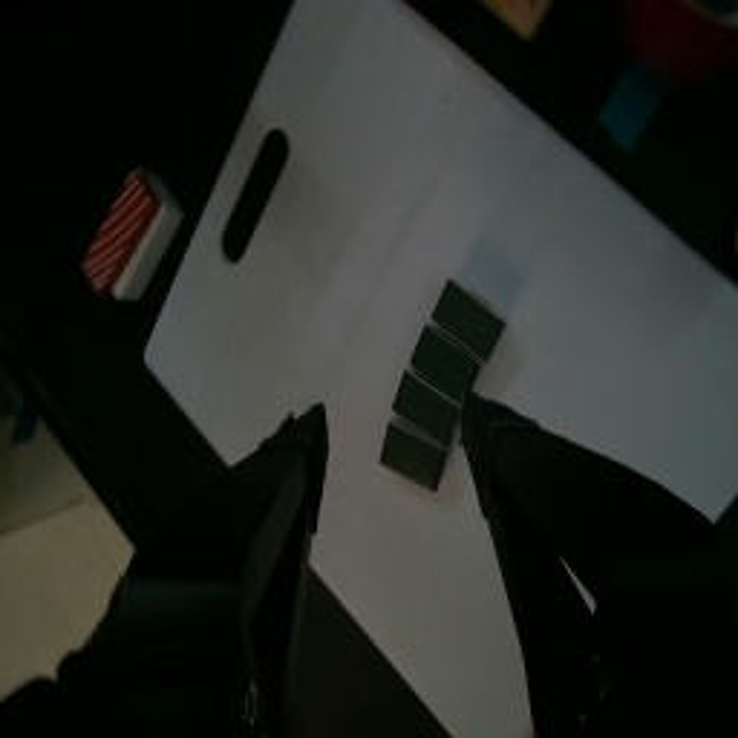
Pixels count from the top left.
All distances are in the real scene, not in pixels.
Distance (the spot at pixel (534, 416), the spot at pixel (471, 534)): 66mm
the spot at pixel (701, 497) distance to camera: 239mm
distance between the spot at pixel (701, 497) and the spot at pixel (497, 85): 204mm
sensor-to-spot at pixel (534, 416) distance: 263mm
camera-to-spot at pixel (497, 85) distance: 257mm
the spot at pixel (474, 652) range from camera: 277mm
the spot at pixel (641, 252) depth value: 241mm
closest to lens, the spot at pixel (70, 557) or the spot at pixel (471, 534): The spot at pixel (471, 534)
